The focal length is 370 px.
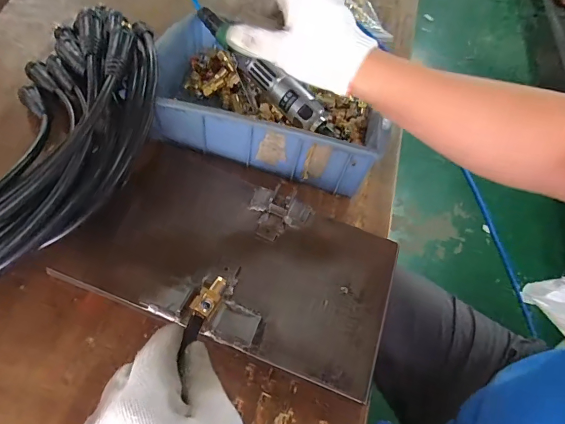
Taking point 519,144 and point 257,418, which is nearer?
point 257,418

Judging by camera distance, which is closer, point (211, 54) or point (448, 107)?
point (448, 107)

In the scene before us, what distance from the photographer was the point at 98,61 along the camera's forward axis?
1.250ft

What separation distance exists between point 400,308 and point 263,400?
28.3 centimetres

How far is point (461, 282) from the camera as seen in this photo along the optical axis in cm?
135.4

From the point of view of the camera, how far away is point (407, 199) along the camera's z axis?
61.20 inches

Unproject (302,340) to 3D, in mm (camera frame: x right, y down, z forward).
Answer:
(18, 113, 331)

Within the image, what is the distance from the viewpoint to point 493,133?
358 millimetres

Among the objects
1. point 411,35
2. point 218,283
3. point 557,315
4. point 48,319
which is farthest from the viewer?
point 557,315

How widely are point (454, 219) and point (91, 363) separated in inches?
59.04

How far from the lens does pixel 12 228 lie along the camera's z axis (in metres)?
0.343

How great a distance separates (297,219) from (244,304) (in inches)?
4.43

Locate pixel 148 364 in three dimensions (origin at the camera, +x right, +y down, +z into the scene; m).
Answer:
(-0.079, 0.089, 0.219)

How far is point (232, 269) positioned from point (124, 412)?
0.177 metres

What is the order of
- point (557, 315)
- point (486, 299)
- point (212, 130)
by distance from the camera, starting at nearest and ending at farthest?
point (212, 130) < point (557, 315) < point (486, 299)

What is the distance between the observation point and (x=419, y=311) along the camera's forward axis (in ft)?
1.716

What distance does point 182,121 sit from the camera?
0.416 meters

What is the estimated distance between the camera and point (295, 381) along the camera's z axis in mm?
320

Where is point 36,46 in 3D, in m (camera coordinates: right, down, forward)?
(-0.366, -0.246, 0.547)

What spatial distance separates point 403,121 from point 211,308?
10.20 inches

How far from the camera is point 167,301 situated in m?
0.324

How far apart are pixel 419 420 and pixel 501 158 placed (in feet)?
1.217

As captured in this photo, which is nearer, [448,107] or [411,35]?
[448,107]
